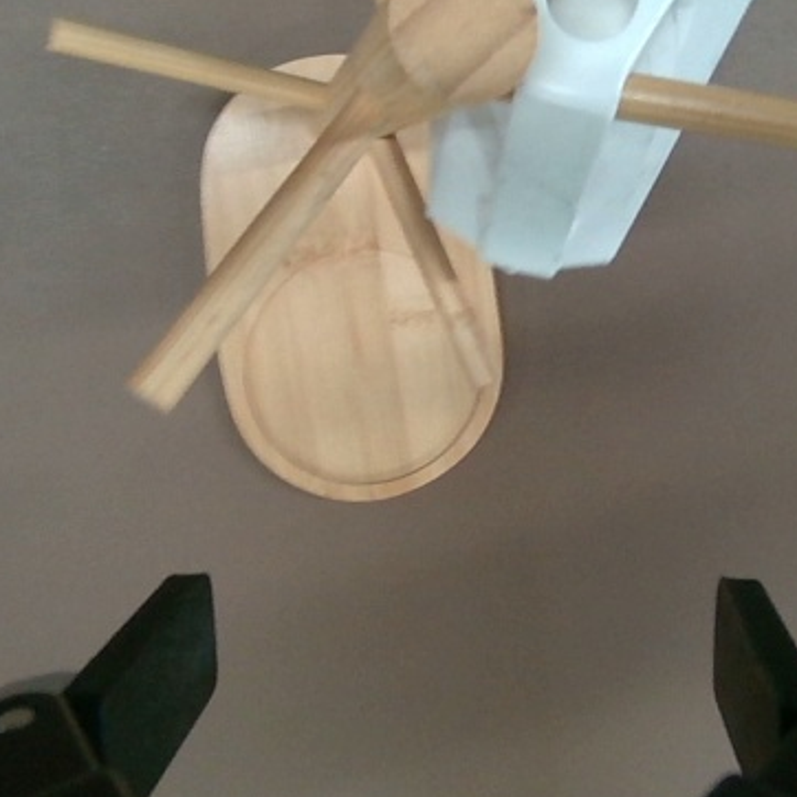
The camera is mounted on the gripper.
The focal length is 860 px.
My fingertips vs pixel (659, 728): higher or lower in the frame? The fingertips are higher in the frame.
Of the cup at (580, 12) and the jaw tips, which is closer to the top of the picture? The cup at (580, 12) is nearer the top of the picture than the jaw tips.
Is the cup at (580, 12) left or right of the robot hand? For the cup at (580, 12), it's right.
